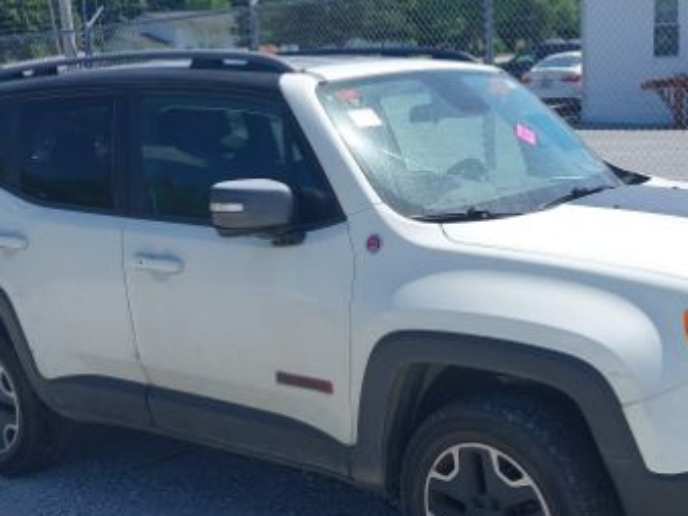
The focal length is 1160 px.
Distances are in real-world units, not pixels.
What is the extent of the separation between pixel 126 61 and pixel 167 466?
76.5 inches

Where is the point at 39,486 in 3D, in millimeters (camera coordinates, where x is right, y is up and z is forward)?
(-1458, -1096, 5590)

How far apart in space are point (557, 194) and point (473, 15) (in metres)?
21.4

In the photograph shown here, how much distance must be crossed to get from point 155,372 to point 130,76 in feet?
4.07

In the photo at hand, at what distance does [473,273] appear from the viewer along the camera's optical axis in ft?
12.3

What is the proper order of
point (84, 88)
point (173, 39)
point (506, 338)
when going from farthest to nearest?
point (173, 39) > point (84, 88) > point (506, 338)

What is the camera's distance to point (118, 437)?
20.3 ft

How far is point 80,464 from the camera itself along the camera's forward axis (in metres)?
5.85

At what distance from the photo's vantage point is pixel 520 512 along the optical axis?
372cm

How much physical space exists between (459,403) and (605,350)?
1.97 ft

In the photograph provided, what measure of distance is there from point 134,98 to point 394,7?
22823mm

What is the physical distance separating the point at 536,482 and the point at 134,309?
1.96 meters

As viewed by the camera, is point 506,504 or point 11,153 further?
point 11,153

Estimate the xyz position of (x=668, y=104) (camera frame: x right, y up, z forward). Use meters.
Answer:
(6.77, 3.19, 24.16)

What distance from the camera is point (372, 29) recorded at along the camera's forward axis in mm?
26772

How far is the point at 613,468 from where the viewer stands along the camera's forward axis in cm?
347

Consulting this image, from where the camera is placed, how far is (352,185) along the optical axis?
4.12 meters

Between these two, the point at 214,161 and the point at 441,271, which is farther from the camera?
the point at 214,161

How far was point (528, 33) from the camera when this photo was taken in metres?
28.8

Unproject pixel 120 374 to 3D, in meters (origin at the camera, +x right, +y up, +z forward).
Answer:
(-0.95, -0.50, 4.98)

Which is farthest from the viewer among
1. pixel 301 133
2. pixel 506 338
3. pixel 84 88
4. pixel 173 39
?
pixel 173 39

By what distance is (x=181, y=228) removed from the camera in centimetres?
464
